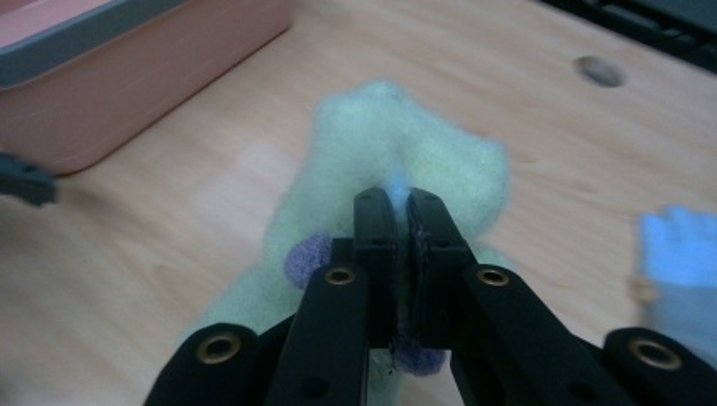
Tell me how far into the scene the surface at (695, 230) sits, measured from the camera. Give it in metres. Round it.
Roughly 0.26 m.
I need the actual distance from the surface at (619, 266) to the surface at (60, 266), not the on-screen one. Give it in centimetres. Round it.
34 cm
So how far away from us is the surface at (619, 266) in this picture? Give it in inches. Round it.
Around 10 in.
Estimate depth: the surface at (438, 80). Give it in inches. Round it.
13 in or so.
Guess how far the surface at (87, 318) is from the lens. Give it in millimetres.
186 mm.
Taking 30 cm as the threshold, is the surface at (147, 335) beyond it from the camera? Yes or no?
No.
